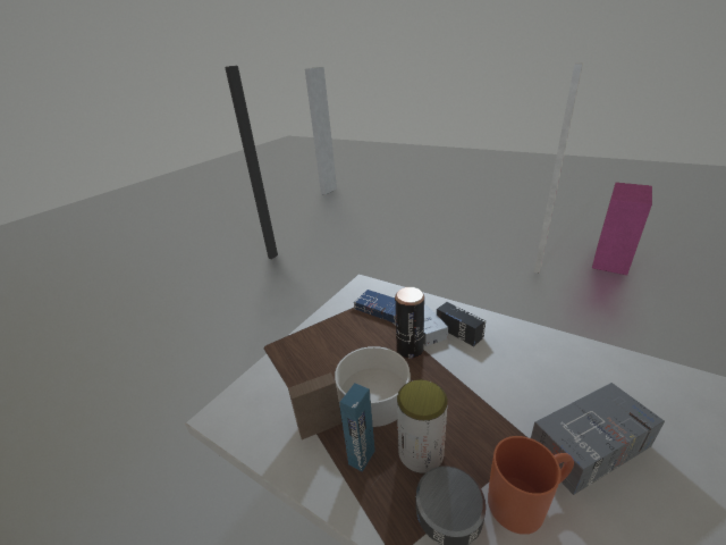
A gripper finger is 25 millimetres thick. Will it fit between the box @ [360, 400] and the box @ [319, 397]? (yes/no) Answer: yes
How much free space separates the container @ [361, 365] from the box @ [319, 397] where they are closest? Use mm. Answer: 8
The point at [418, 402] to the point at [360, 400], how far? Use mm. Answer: 75
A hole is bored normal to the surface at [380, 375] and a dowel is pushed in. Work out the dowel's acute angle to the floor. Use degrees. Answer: 89
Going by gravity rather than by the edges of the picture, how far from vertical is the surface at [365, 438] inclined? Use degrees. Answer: 0
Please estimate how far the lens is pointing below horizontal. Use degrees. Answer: 31
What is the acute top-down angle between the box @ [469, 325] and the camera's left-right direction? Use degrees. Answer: 48
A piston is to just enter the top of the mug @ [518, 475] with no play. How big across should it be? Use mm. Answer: 68
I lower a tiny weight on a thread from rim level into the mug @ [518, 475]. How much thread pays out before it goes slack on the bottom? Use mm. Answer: 84
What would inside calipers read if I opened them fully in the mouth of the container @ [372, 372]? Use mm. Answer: 119
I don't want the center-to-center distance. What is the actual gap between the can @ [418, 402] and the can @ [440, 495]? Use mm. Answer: 11
